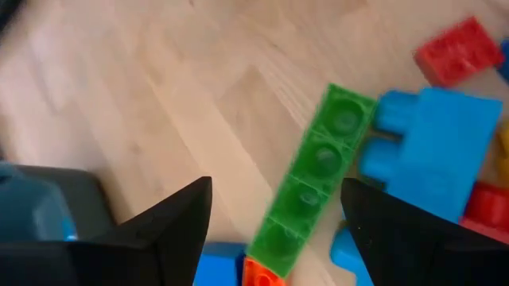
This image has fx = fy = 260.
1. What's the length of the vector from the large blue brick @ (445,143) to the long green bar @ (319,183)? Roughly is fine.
Around 7 cm
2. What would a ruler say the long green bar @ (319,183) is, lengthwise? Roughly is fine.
Around 13 cm
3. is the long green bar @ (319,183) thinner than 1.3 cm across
No
